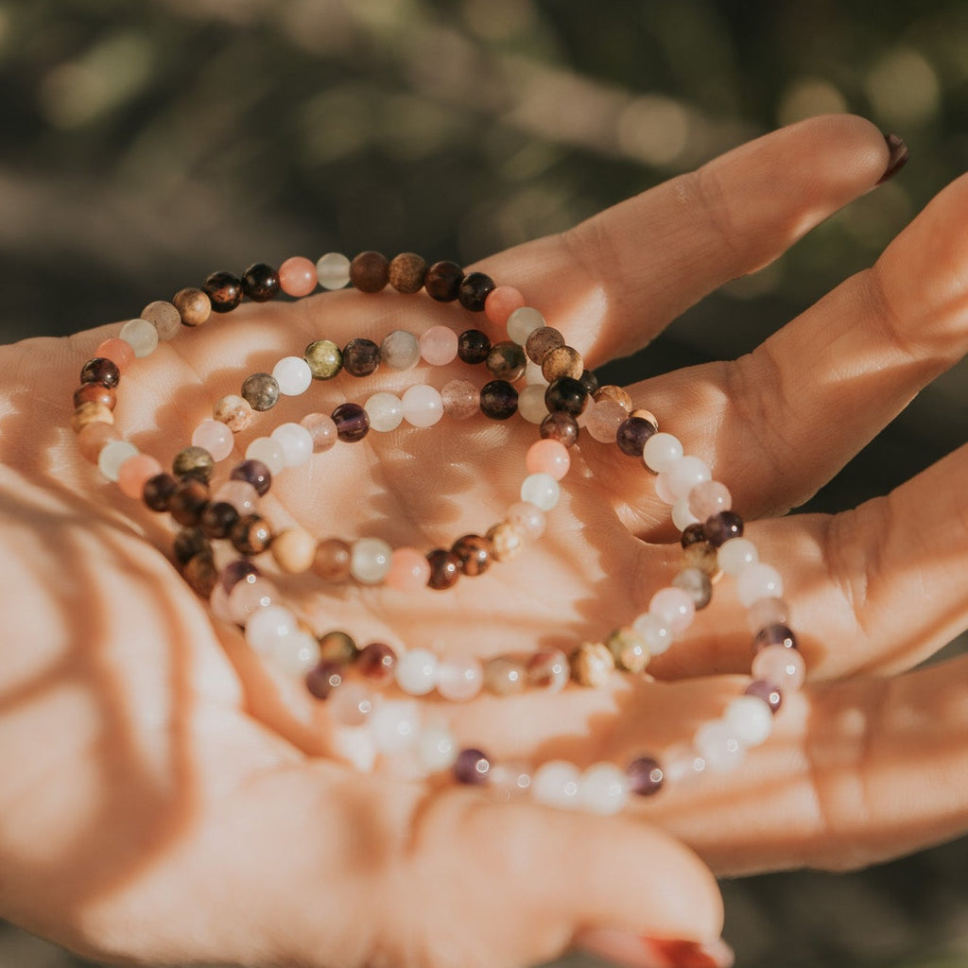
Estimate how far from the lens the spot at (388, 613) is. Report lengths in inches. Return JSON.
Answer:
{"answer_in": 8.7}
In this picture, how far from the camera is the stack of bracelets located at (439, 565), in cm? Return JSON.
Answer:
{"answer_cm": 21.8}
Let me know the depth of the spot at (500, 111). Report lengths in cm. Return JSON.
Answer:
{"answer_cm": 30.4}
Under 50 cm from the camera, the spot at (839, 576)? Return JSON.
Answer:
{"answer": true}
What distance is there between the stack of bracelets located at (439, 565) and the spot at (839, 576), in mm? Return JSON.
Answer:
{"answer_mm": 54}
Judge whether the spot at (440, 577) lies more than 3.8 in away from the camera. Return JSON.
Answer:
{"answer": true}
